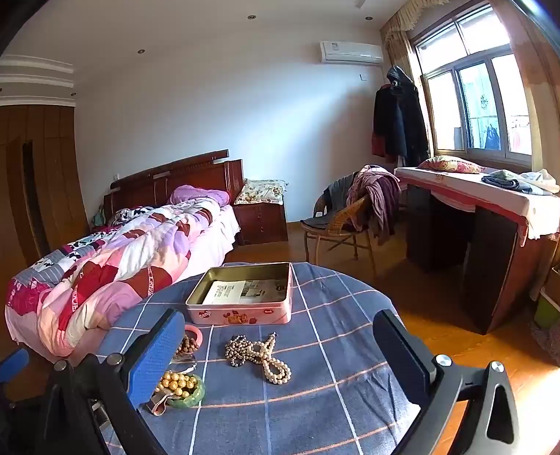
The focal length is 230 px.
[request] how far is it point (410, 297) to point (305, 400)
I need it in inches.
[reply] 51.6
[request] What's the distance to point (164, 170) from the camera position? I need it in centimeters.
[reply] 245.0
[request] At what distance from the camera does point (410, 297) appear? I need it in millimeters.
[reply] 1224
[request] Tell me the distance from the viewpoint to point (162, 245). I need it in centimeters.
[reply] 100.2
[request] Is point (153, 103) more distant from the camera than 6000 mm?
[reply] No.
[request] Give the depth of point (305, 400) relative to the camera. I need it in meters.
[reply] 0.217
